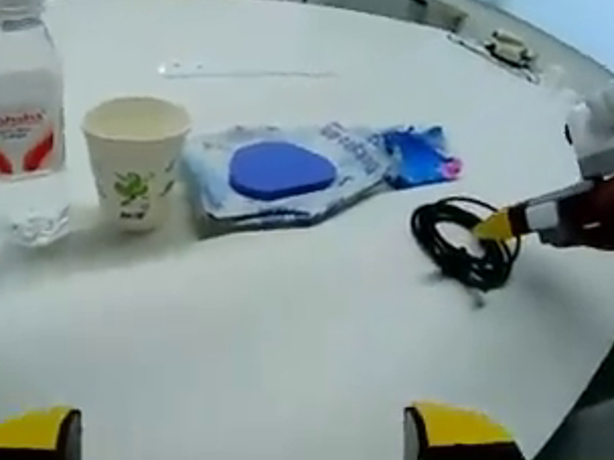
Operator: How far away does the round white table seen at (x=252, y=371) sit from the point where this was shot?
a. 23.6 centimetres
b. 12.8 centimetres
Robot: a
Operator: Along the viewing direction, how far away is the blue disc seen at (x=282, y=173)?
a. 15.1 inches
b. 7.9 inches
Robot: a
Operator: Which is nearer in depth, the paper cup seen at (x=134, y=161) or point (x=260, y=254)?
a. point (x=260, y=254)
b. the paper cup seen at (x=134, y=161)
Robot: b
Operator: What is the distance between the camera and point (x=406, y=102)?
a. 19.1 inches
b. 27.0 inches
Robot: b
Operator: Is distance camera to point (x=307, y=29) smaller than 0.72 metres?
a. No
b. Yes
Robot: a
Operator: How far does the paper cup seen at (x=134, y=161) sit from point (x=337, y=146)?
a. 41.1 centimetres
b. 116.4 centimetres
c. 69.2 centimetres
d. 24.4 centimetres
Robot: d
